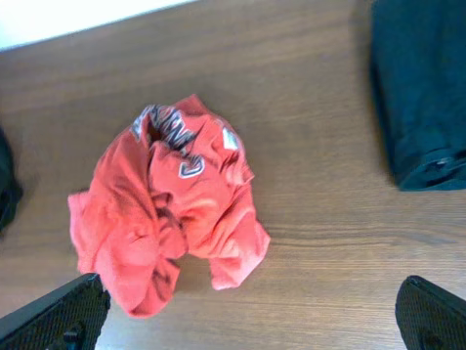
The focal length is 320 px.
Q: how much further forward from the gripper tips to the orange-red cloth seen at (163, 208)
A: approx. 287 mm
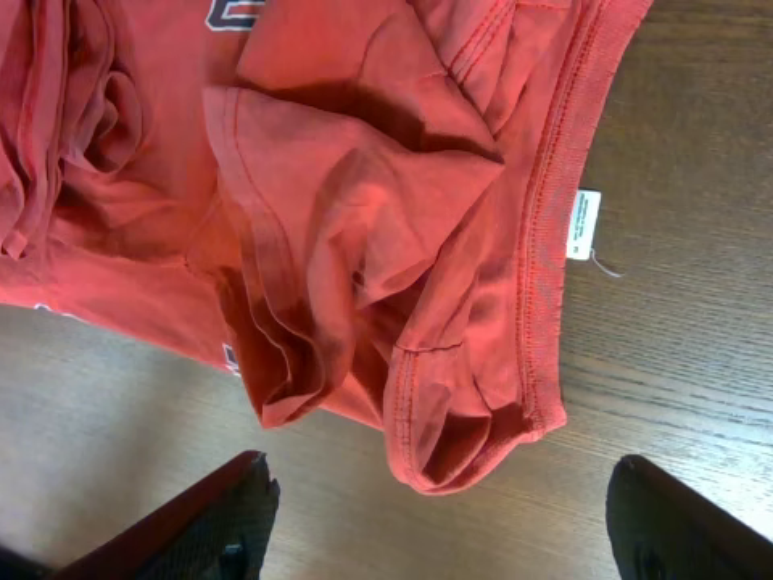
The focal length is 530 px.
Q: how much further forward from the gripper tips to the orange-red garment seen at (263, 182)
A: approx. 171 mm
